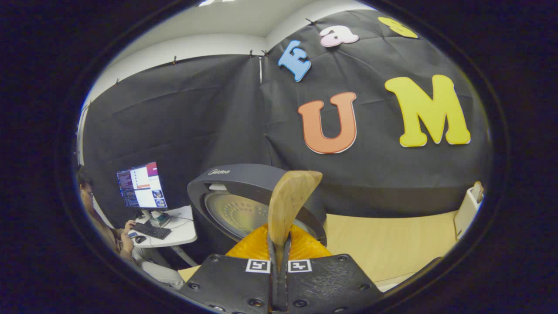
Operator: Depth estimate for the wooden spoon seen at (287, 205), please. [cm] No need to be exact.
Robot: 10cm from the camera.
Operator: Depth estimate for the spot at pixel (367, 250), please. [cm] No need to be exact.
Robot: 31cm from the camera.
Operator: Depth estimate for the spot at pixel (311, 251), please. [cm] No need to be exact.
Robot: 8cm from the camera.
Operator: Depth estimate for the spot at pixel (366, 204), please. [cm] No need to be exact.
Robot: 52cm from the camera.
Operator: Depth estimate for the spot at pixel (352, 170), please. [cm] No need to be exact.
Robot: 56cm from the camera.
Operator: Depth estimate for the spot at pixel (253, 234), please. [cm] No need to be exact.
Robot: 11cm from the camera.
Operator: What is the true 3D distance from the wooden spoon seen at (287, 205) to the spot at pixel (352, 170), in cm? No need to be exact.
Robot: The distance is about 56cm.
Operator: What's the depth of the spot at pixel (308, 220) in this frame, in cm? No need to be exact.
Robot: Roughly 13cm.
